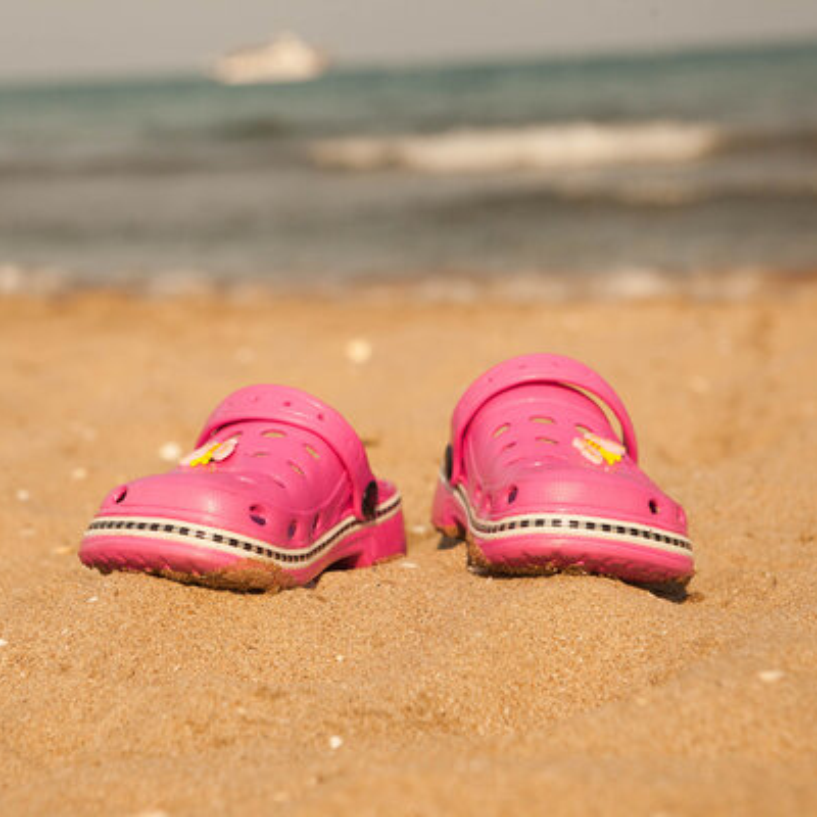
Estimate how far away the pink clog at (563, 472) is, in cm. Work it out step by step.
Endpoints: (432, 513), (685, 513)
True size ≈ 9.9 cm
Size in the image = 685 - 432 = 253 px
Focal length ≈ 2790 px
Depth = focal length * true size / size in the image = 2790 * 9.9 / 253 = 109.2 cm
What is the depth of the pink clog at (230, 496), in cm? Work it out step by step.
Endpoints: (79, 542), (406, 542)
True size ≈ 12.8 cm
Size in the image = 406 - 79 = 327 px
Depth = focal length * true size / size in the image = 2790 * 12.8 / 327 = 109.2 cm
